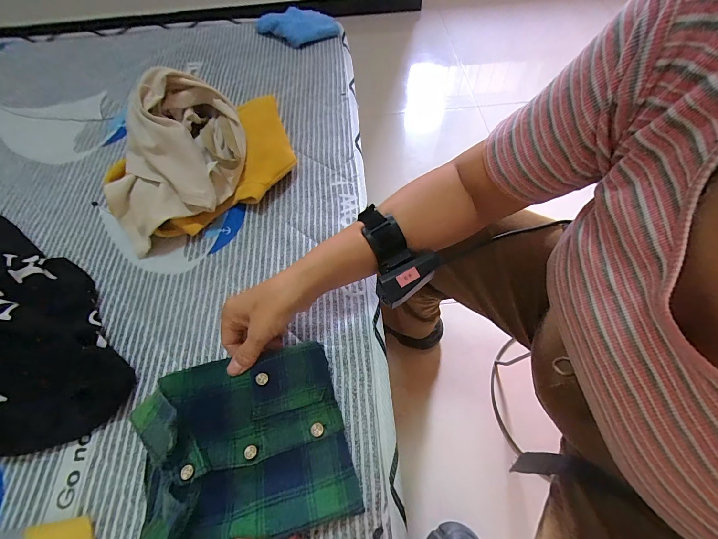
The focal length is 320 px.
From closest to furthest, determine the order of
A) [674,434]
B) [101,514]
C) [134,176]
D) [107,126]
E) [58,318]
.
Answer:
[674,434] → [101,514] → [58,318] → [134,176] → [107,126]

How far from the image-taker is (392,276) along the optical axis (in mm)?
324

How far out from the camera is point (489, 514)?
0.62 meters

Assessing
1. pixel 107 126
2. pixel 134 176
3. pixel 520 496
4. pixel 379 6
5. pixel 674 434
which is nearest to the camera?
pixel 674 434

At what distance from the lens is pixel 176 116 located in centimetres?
42.9

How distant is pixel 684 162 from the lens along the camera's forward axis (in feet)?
0.61

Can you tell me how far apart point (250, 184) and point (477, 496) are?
27.90 inches

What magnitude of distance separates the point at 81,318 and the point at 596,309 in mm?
519

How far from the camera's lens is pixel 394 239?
33.0cm

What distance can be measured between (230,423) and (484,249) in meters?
0.33

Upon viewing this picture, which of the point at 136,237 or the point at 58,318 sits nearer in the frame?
the point at 58,318

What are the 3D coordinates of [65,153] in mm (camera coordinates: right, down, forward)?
(-498, -196, 549)

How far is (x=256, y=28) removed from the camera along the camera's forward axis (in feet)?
2.25

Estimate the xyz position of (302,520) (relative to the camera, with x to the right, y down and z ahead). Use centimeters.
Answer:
(-4.5, 20.2, 26.0)

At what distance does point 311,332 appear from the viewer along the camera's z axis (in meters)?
0.37

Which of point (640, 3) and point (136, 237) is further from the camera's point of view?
point (136, 237)

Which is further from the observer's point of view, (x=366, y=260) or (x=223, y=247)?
(x=223, y=247)

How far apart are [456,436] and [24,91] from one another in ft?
3.70

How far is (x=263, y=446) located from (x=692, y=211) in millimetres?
351

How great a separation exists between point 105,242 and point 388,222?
1.334ft

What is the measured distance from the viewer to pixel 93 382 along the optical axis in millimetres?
339

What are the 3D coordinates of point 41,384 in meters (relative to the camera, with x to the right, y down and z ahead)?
(-0.310, 0.113, 0.316)

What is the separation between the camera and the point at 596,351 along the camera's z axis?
24.7cm
